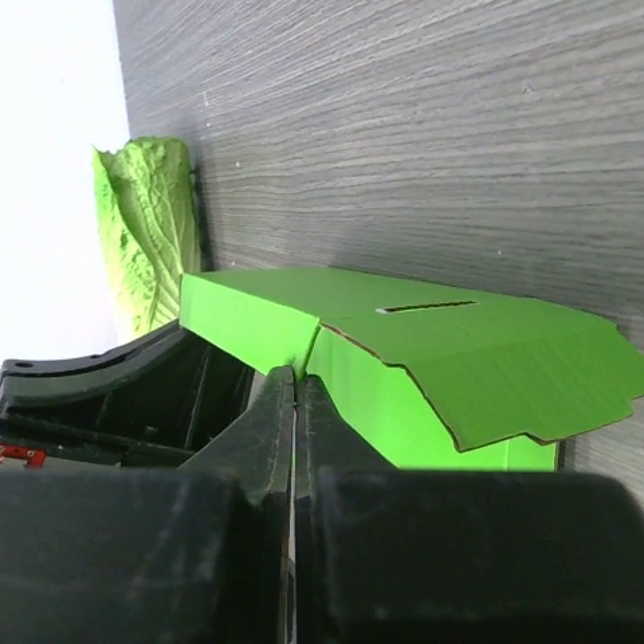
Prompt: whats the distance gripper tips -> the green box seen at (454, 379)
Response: ~5.3 centimeters

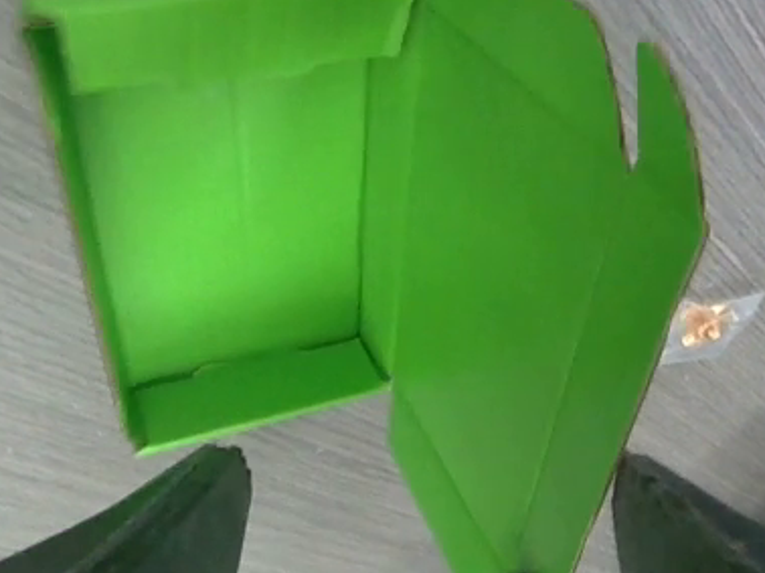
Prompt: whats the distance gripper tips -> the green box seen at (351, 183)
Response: ~10.8 centimeters

